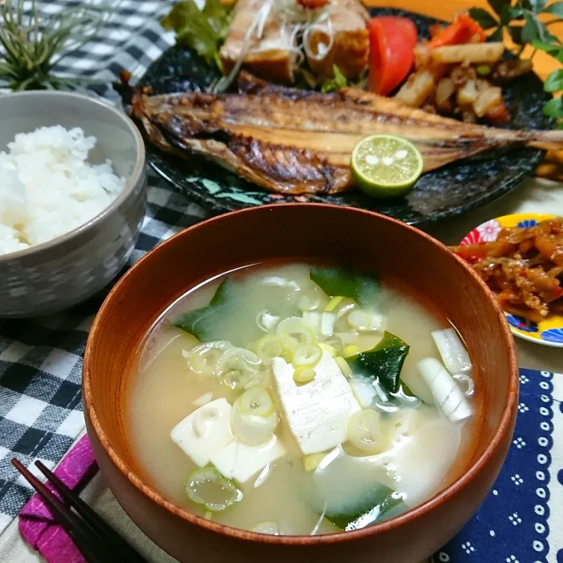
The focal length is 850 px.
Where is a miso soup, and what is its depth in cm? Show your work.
Position in the image: (300, 400)
Edges: (129, 402), (474, 400)
Apparent span = √((474 - 129)² + (402 - 400)²) = 345 px
True span ≈ 10.1 cm
Depth = focal length × true span / apparent span = 850 × 10.1 / 345 = 24.9 cm
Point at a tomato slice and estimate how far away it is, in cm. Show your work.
Position in the image: (390, 52)
Edges: (383, 95), (397, 16)
Apparent span = √((397 - 383)² + (95 - 16)²) = 80 px
True span ≈ 4.3 cm
Depth = focal length × true span / apparent span = 850 × 4.3 / 80 = 45.7 cm
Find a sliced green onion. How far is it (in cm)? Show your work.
Position in the image: (444, 390)
Edges: (424, 359), (464, 419)
Apparent span = √((464 - 424)² + (419 - 359)²) = 72 px
True span ≈ 2.1 cm
Depth = focal length × true span / apparent span = 850 × 2.1 / 72 = 24.8 cm
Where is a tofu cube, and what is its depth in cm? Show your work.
Position in the image: (315, 404)
Edges: (281, 358), (331, 448)
Apparent span = √((331 - 281)² + (448 - 358)²) = 103 px
True span ≈ 3.0 cm
Depth = focal length × true span / apparent span = 850 × 3.0 / 103 = 24.8 cm
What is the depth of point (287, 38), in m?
0.468
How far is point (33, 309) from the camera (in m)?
0.296
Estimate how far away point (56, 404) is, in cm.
29.0
